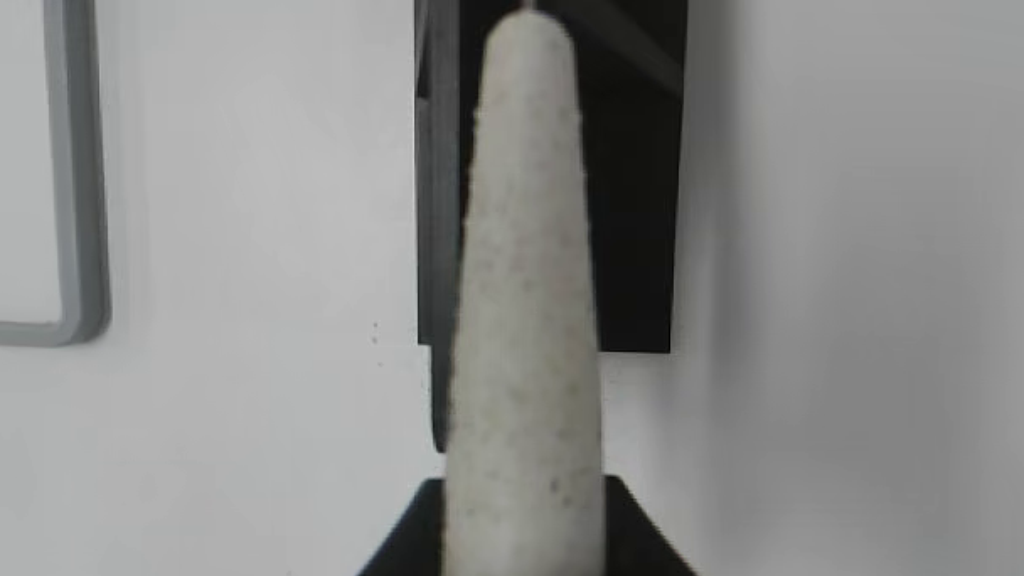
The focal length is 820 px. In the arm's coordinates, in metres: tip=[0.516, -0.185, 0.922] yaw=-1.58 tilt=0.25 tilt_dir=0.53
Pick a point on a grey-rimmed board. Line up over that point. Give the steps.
Grey-rimmed board: pixel (69, 51)
Where the gripper would land: (524, 543)
Offset right in the image ≈ -0.151 m
Offset up in the image ≈ 0.092 m
Image right, in the arm's axes = (cos(yaw), sin(yaw)) = (cos(-1.58), sin(-1.58)) = (-0.009, -1.000)
Image up, in the arm's axes = (-sin(yaw), cos(yaw)) = (1.000, -0.009)
Move = offset right × image right + offset up × image up = -0.151 × (-0.009, -1.000) + 0.092 × (1.000, -0.009) = (0.093, 0.150) m
New position = tip + move = (0.516, -0.185) + (0.093, 0.150) = (0.609, -0.035) m
Length of the move = √(0.093² + 0.150²) = 0.176 m
Lined up before the move (within 0.02 m)? 0.176 ≥ 0.02, so no
